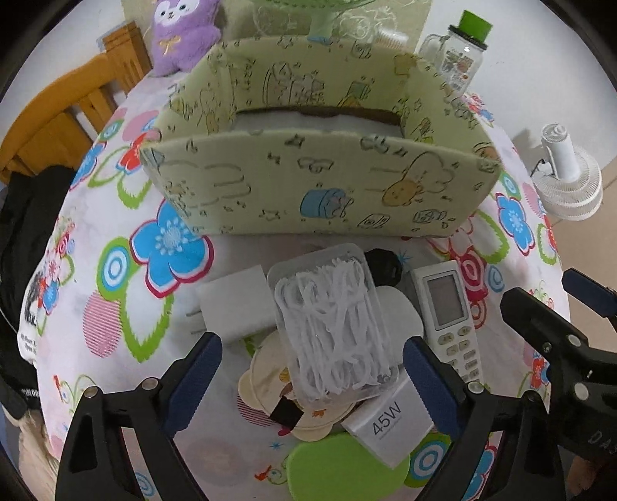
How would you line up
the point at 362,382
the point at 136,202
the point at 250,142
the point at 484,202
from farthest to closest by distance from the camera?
the point at 484,202 > the point at 136,202 > the point at 362,382 > the point at 250,142

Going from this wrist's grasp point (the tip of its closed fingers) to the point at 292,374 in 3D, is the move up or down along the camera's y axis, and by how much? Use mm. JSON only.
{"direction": "down", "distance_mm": 30}

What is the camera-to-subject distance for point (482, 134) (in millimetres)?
103

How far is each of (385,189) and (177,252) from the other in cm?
15.7

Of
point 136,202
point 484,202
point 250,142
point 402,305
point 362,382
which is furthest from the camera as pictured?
point 484,202

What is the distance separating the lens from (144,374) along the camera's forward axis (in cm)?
13.6

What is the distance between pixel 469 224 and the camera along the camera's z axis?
0.197m

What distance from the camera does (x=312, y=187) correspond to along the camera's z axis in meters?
0.114

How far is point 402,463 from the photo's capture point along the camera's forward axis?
12.4 cm

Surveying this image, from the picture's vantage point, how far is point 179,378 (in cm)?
7.1

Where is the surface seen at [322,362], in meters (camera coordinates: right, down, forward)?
(0.007, 0.051, 0.123)

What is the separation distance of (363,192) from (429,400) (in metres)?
0.104

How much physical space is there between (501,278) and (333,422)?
20.6 cm

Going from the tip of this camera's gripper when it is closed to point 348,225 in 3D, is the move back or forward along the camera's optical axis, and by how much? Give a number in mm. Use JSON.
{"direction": "forward", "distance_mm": 24}

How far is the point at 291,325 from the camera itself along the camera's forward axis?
130 millimetres

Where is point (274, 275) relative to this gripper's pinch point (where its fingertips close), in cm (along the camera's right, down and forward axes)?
(-2.3, -3.1, 1.9)

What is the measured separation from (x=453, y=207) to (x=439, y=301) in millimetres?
67

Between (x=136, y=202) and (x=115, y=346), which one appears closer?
(x=115, y=346)

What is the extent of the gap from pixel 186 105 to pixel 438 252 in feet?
0.718

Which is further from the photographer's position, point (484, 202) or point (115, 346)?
point (484, 202)

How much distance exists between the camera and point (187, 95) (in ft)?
0.332

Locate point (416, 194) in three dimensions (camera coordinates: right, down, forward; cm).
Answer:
(5.8, -4.1, 11.7)

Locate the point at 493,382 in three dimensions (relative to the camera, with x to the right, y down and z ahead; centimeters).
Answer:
(17.0, 10.5, 15.2)

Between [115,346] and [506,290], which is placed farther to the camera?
[506,290]

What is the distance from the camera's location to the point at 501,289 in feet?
0.586

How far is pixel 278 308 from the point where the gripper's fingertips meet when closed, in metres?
0.023

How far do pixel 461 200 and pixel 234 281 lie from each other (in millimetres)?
148
